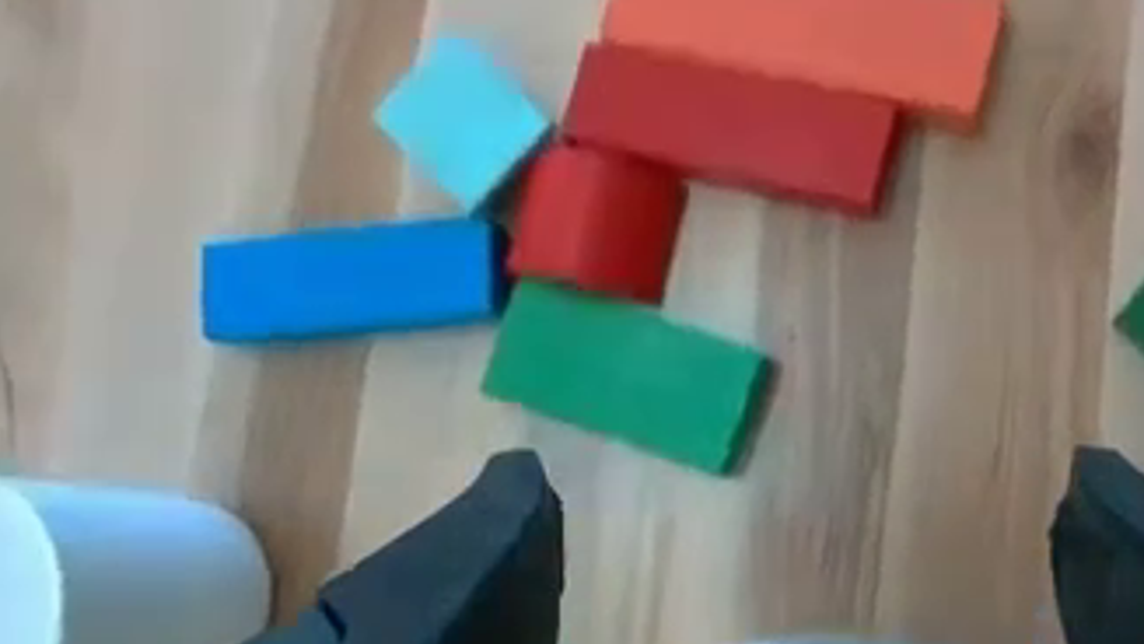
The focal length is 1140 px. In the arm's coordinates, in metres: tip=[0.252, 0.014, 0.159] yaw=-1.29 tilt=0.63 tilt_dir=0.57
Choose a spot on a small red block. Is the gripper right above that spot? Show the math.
Small red block: pixel (596, 222)
Where the gripper would land: (884, 569)
Gap right in the picture ≈ -0.060 m
Gap up in the picture ≈ 0.076 m
Picture right, in the arm's axes = (cos(yaw), sin(yaw)) = (cos(-1.29), sin(-1.29)) = (0.277, -0.961)
Picture up, in the arm's axes = (-sin(yaw), cos(yaw)) = (0.961, 0.277)
Move = gap right × picture right + gap up × picture up = -0.060 × (0.277, -0.961) + 0.076 × (0.961, 0.277) = (0.056, 0.079) m
New position = tip + move = (0.252, 0.014) + (0.056, 0.079) = (0.308, 0.093) m
Length of the move = √(0.056² + 0.079²) = 0.097 m
Lined up (within 0.02 m)? 0.097 ≥ 0.02, so no
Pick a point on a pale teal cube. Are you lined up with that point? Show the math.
Pale teal cube: pixel (460, 117)
Where the gripper would land: (884, 569)
Gap right in the picture ≈ -0.093 m
Gap up in the picture ≈ 0.103 m
Picture right, in the arm's axes = (cos(yaw), sin(yaw)) = (cos(-1.29), sin(-1.29)) = (0.277, -0.961)
Picture up, in the arm's axes = (-sin(yaw), cos(yaw)) = (0.961, 0.277)
Move = gap right × picture right + gap up × picture up = -0.093 × (0.277, -0.961) + 0.103 × (0.961, 0.277) = (0.073, 0.118) m
New position = tip + move = (0.252, 0.014) + (0.073, 0.118) = (0.325, 0.132) m
Length of the move = √(0.073² + 0.118²) = 0.139 m
Lined up (within 0.02 m)? 0.139 ≥ 0.02, so no
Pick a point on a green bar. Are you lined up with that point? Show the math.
Green bar: pixel (631, 376)
Where the gripper would land: (884, 569)
Gap right in the picture ≈ -0.054 m
Gap up in the picture ≈ 0.041 m
Picture right, in the arm's axes = (cos(yaw), sin(yaw)) = (cos(-1.29), sin(-1.29)) = (0.277, -0.961)
Picture up, in the arm's axes = (-sin(yaw), cos(yaw)) = (0.961, 0.277)
Move = gap right × picture right + gap up × picture up = -0.054 × (0.277, -0.961) + 0.041 × (0.961, 0.277) = (0.024, 0.063) m
New position = tip + move = (0.252, 0.014) + (0.024, 0.063) = (0.276, 0.077) m
Length of the move = √(0.024² + 0.063²) = 0.067 m
Lined up (within 0.02 m)? 0.067 ≥ 0.02, so no
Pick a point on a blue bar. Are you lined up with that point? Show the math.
Blue bar: pixel (348, 278)
Where the gripper would land: (884, 569)
Gap right in the picture ≈ -0.123 m
Gap up in the picture ≈ 0.068 m
Picture right, in the arm's axes = (cos(yaw), sin(yaw)) = (cos(-1.29), sin(-1.29)) = (0.277, -0.961)
Picture up, in the arm's axes = (-sin(yaw), cos(yaw)) = (0.961, 0.277)
Move = gap right × picture right + gap up × picture up = -0.123 × (0.277, -0.961) + 0.068 × (0.961, 0.277) = (0.031, 0.137) m
New position = tip + move = (0.252, 0.014) + (0.031, 0.137) = (0.283, 0.151) m
Length of the move = √(0.031² + 0.137²) = 0.140 m
Lined up (within 0.02 m)? 0.140 ≥ 0.02, so no
